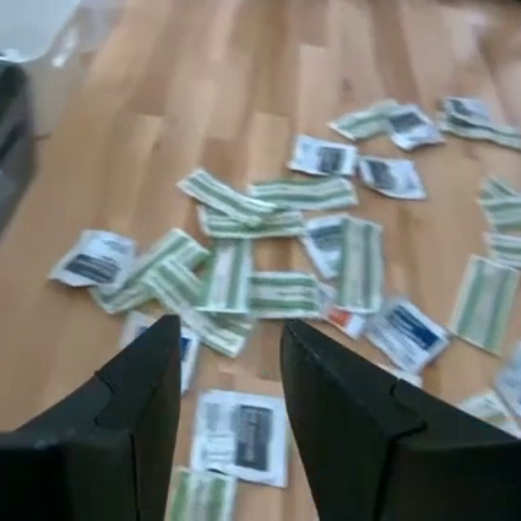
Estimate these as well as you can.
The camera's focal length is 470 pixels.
Can you confirm whether the green-and-white adhesive bandage packet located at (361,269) is narrower than 0.016 m? True or false?
=> false
Is it left or right that the green-and-white adhesive bandage packet needs to move in order to be horizontally centred in the image?
=> left
